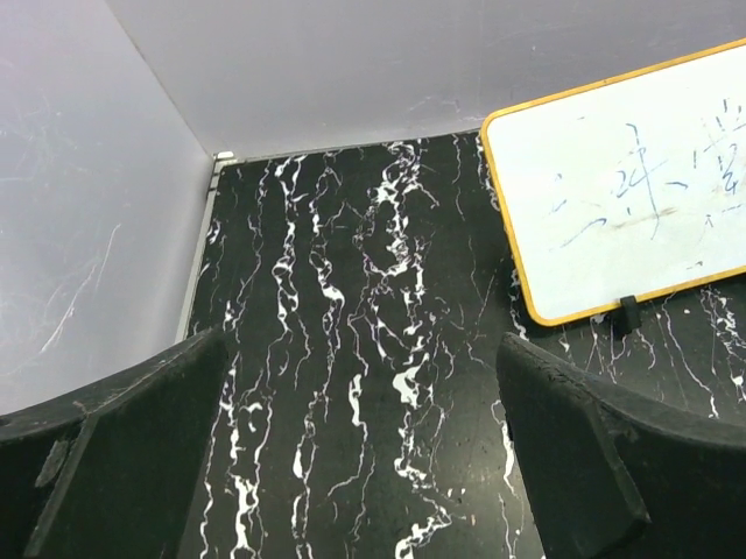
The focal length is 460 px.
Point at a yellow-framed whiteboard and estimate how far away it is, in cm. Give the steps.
Position in the image: (618, 171)
Edges: (609, 78), (670, 292)
Apparent size = sqrt((670 - 609)^2 + (292 - 78)^2) = 223 px
Physical size: about 21.0 cm
Distance from the camera = focal length * physical size / apparent size = 460 * 21.0 / 223 = 43.3 cm
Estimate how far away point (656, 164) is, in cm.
42.7
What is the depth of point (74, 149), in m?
0.43
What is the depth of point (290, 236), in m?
0.58
